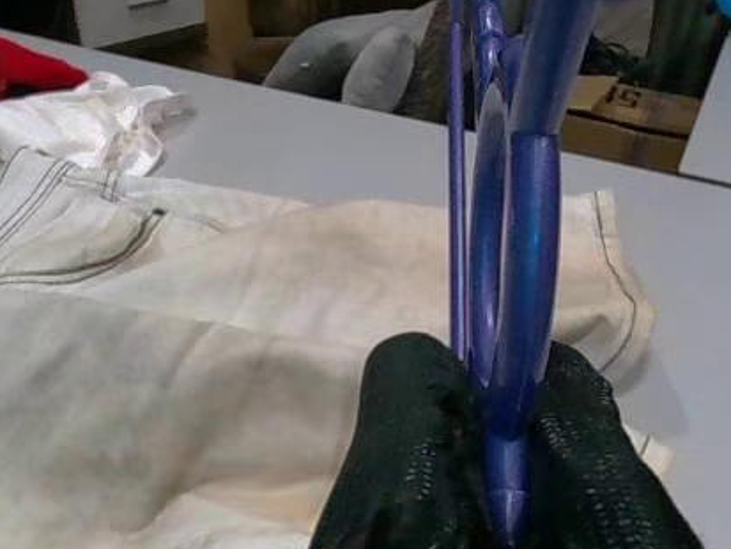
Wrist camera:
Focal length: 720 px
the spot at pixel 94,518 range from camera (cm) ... 29.0
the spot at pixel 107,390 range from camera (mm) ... 298
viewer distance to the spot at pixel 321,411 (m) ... 0.301
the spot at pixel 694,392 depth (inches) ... 14.9
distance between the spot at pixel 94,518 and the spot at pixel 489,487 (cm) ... 26.3
